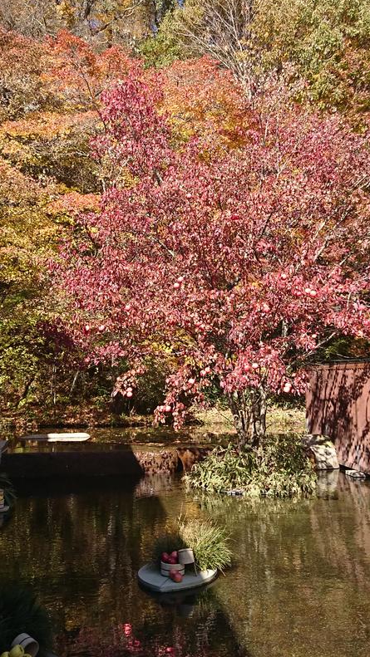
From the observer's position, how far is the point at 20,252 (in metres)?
13.2

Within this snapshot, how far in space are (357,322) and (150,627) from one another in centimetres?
575

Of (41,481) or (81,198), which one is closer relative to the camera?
(41,481)

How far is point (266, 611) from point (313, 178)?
7178 millimetres

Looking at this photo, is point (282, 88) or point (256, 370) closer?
point (256, 370)

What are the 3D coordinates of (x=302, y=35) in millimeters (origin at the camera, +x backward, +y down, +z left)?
(-19402, -8672, -3471)

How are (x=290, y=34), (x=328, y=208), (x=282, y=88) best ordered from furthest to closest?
(x=290, y=34) → (x=282, y=88) → (x=328, y=208)

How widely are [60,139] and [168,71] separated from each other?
14.2 ft

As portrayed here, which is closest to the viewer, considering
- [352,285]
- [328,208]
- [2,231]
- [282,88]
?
[352,285]

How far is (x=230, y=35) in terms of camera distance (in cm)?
2146

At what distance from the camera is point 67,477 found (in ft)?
39.7

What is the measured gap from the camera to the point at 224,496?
33.0 feet

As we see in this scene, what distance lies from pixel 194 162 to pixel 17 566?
654 cm

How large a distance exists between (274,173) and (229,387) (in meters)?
3.90

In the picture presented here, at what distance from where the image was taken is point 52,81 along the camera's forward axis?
17.0 meters

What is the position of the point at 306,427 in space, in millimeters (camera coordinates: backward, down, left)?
(-15388, 2164, -2691)

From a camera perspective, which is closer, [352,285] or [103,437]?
[352,285]

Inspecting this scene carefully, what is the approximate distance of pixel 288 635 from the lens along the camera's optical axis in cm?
465

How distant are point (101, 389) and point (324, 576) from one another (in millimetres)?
12888

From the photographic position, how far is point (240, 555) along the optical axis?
22.0 feet

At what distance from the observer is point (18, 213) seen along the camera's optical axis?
44.7 ft

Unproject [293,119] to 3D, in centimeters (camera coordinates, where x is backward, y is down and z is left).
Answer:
(-1318, -416, -215)

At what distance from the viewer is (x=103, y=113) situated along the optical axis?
1223 cm
